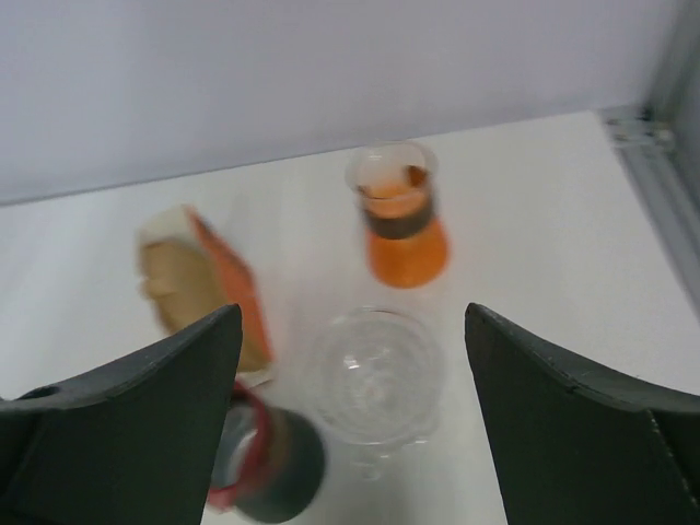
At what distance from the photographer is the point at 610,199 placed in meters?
0.45

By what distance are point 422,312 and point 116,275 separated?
398 millimetres

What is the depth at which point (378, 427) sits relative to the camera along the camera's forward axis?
1.205 ft

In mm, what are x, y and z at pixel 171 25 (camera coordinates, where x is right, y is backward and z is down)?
(-205, -472, -267)

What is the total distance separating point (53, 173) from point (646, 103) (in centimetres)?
85.4

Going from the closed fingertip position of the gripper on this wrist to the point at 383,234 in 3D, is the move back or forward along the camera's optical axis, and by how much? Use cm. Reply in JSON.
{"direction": "forward", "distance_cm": 23.6}

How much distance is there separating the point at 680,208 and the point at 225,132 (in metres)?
0.55

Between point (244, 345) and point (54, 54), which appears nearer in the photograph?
point (244, 345)

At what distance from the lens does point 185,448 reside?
0.10 metres

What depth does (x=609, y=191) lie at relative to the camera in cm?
45.0

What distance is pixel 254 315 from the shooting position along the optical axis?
17.15 inches

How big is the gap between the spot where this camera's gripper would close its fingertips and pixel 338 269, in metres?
0.32

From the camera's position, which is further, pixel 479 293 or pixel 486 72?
pixel 486 72

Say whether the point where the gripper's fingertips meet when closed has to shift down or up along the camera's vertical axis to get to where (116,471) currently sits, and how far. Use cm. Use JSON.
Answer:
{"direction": "down", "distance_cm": 1.9}

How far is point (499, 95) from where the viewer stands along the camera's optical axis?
0.53 metres

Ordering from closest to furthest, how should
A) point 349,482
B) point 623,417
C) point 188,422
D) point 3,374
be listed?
point 623,417 → point 188,422 → point 349,482 → point 3,374

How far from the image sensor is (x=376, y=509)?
1.090 ft

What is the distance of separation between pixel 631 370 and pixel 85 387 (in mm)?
391

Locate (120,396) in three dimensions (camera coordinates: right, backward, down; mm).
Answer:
(-41, -75, 23)

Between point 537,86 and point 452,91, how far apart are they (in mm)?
102

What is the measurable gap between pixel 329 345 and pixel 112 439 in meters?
0.36

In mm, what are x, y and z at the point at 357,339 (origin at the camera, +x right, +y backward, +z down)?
(2, -420, 73)

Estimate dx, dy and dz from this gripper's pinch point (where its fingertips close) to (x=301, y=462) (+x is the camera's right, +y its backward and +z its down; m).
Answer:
(-0.040, -0.176, 0.134)

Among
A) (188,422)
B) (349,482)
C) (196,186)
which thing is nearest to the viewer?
(188,422)

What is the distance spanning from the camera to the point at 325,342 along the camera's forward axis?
0.43m

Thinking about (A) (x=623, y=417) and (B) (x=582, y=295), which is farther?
(B) (x=582, y=295)

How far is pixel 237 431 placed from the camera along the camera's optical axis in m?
0.28
